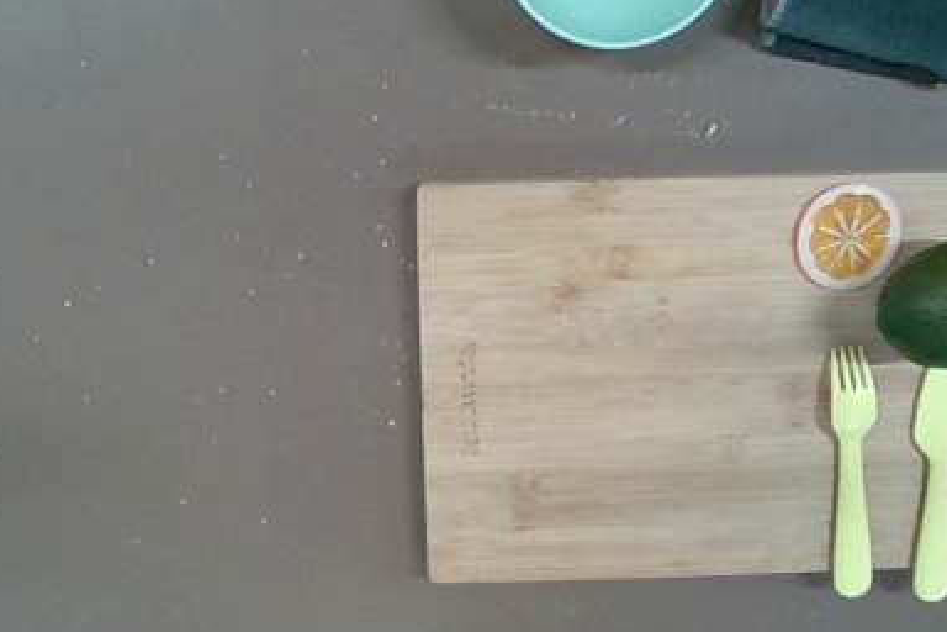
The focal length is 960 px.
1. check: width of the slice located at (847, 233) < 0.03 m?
Nope
